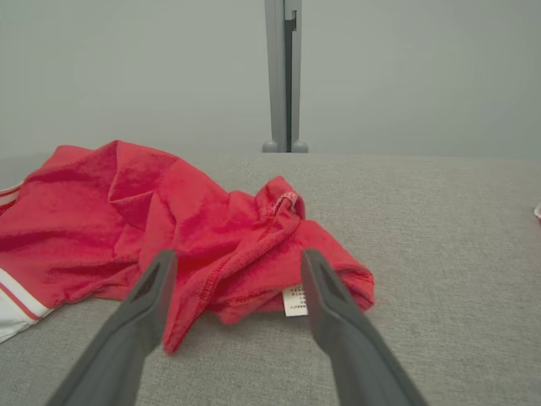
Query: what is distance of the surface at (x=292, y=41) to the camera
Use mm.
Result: Somewhere near 656 millimetres.
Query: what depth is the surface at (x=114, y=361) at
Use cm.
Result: It's roughly 6.0 centimetres from the lens.
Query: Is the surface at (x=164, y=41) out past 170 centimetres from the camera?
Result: No
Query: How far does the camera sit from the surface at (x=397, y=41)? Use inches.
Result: Depth: 24.6 inches.
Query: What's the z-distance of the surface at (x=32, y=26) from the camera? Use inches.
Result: The depth is 27.6 inches.
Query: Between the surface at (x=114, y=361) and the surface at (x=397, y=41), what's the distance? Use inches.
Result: I get 27.9 inches.
